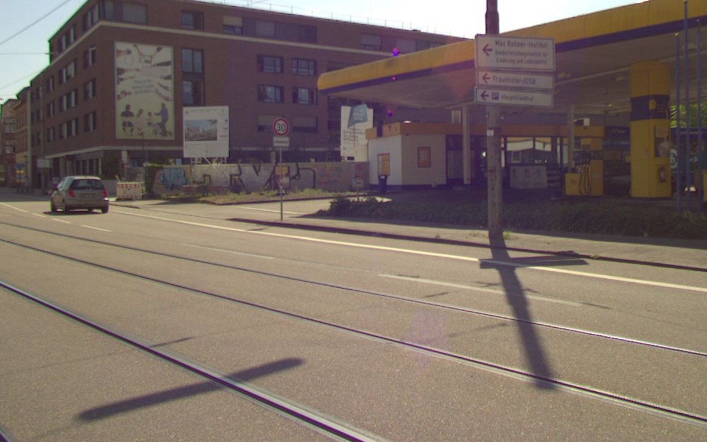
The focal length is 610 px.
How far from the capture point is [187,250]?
12.7 meters

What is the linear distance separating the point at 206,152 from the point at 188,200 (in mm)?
4317

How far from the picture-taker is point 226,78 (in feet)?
192

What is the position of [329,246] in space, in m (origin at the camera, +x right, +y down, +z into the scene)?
(-0.52, 0.51, 13.27)

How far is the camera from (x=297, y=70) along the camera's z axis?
62.5 m

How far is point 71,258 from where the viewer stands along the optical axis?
11.8m

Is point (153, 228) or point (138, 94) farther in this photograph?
point (138, 94)

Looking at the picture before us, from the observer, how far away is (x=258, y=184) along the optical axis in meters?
37.7

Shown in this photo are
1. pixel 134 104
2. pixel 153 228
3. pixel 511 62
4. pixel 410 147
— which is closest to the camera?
pixel 511 62

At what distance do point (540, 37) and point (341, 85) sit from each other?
12823 mm

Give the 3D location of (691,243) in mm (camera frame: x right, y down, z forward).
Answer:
(6524, 423, 11655)

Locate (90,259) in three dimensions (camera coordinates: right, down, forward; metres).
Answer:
(-4.77, 0.67, 11.39)

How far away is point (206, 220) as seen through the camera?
23778mm

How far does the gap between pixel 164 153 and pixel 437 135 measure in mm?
32322

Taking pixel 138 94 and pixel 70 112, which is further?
pixel 70 112

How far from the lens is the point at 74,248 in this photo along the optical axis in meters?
13.5

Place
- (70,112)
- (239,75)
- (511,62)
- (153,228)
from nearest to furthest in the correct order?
(511,62)
(153,228)
(239,75)
(70,112)

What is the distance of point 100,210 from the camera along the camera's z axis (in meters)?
26.3

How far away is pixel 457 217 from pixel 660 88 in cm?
842

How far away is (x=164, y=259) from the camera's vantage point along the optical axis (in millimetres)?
11284

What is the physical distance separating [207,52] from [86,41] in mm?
11217

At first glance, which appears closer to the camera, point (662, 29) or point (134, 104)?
point (662, 29)

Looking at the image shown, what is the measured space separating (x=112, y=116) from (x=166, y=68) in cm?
648
